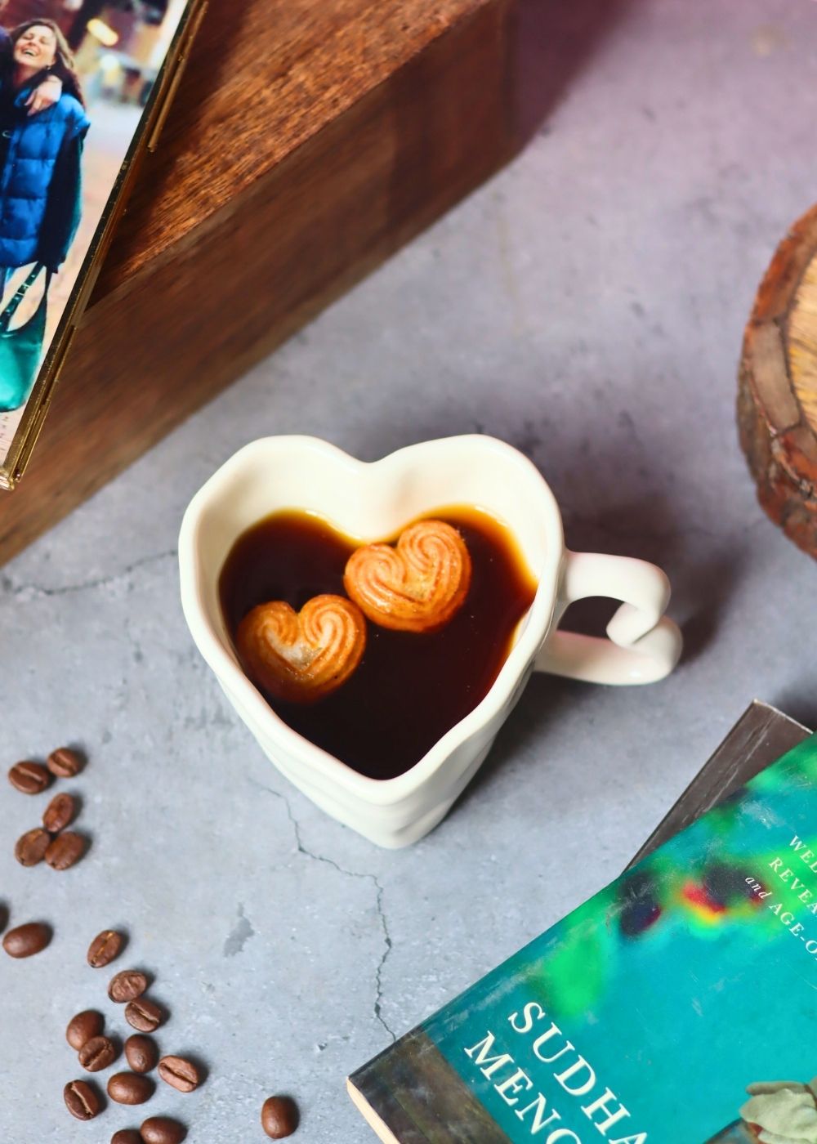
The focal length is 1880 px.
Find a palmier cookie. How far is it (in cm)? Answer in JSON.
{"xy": [411, 578], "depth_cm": 46.6}
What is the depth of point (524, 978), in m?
0.445
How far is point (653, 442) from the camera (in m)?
0.552
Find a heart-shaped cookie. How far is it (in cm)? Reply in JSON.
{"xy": [302, 646], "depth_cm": 45.9}
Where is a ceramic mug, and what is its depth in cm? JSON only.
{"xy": [381, 517], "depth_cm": 47.5}
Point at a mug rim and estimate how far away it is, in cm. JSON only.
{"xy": [251, 691], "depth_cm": 43.4}
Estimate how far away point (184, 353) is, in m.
0.533
